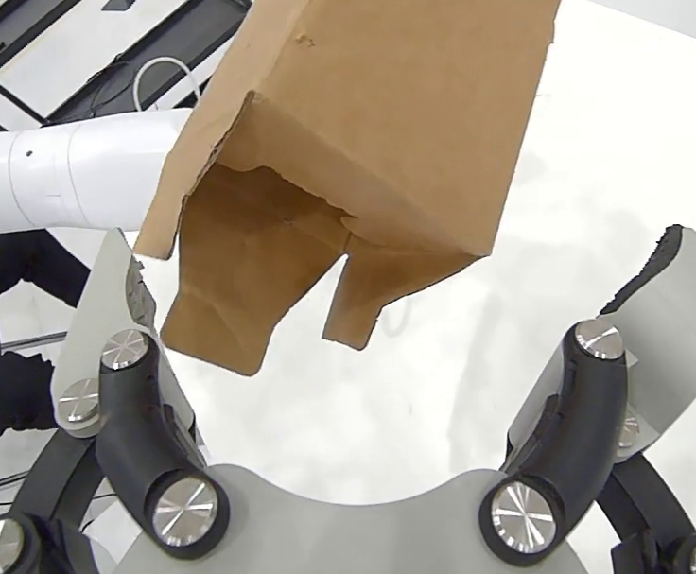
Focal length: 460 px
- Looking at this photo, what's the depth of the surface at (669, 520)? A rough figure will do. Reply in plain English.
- 8 cm from the camera.
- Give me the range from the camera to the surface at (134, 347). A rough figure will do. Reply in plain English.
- The camera is 9 cm from the surface at (134, 347).
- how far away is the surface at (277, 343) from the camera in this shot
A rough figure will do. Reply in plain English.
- 44 cm, roughly.
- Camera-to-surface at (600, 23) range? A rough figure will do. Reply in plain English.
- Depth: 43 cm.
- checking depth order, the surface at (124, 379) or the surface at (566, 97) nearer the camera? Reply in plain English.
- The surface at (124, 379) is nearer.
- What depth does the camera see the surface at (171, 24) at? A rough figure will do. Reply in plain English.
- That's 147 cm.
